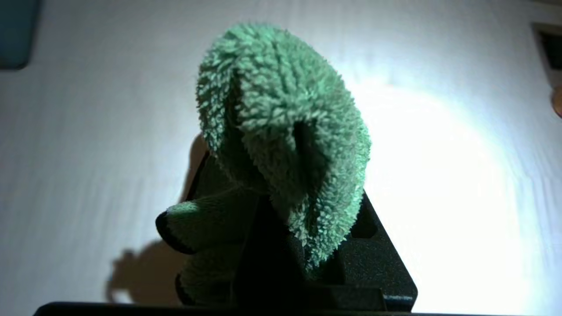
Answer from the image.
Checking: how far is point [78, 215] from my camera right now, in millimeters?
About 275 mm from the camera.
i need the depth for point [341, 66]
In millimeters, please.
391 mm, roughly.
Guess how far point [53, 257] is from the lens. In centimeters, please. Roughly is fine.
26 cm or so.
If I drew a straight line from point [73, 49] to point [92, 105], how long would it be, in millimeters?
~73 mm
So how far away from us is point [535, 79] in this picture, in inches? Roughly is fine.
Around 18 in.
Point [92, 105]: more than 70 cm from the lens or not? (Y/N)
N
